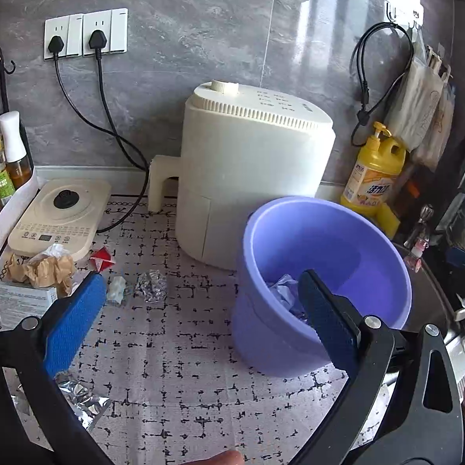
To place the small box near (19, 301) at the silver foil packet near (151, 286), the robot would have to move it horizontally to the right in the image.
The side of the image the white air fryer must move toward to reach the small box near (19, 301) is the left.
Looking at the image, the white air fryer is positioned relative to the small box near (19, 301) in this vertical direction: up.
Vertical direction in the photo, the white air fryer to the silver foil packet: down.
